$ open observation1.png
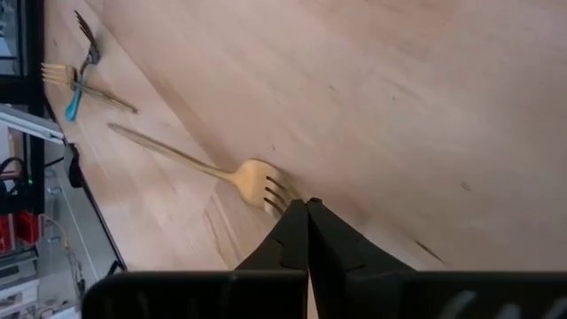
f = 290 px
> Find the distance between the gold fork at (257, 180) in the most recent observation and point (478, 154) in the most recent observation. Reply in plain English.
Estimated: 92 millimeters.
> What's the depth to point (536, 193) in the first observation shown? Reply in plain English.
Roughly 75 millimeters from the viewpoint.
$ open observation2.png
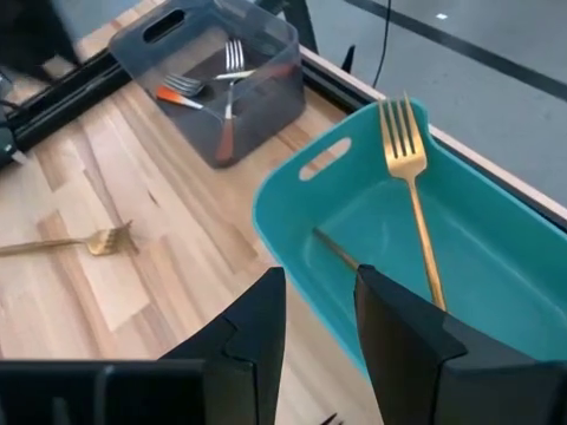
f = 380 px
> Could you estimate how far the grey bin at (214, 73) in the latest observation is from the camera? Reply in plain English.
Depth: 459 millimeters.
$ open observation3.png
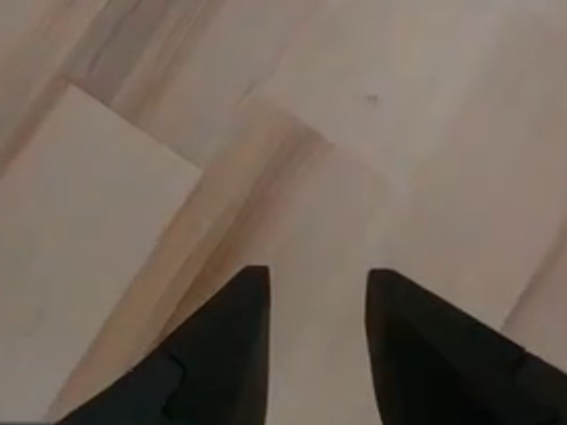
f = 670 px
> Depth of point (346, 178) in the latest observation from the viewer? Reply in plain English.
Approximately 180 millimeters.
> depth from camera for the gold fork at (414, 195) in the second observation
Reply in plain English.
It's 255 millimeters away.
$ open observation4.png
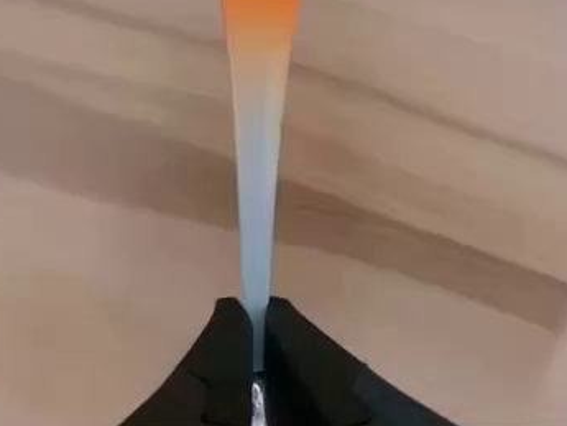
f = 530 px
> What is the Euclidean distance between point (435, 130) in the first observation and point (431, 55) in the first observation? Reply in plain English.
That's roughly 23 millimeters.
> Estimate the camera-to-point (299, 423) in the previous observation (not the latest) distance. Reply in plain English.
That's 177 millimeters.
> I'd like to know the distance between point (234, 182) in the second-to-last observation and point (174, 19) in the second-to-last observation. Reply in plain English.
Straight line: 46 millimeters.
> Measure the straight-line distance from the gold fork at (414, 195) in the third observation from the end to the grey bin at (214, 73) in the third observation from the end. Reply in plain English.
The distance is about 308 millimeters.
